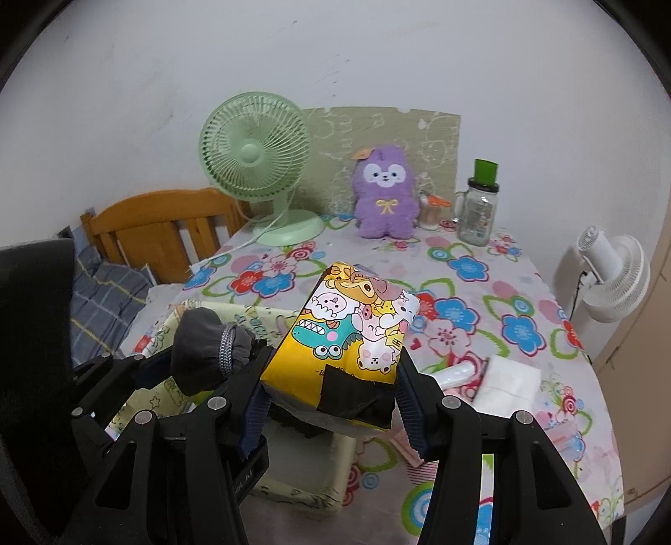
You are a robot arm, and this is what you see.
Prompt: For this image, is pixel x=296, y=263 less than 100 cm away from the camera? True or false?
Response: True.

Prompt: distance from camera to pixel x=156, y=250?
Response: 82.0 cm from the camera.

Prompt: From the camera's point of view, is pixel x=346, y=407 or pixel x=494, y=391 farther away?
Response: Pixel x=494, y=391 is farther.

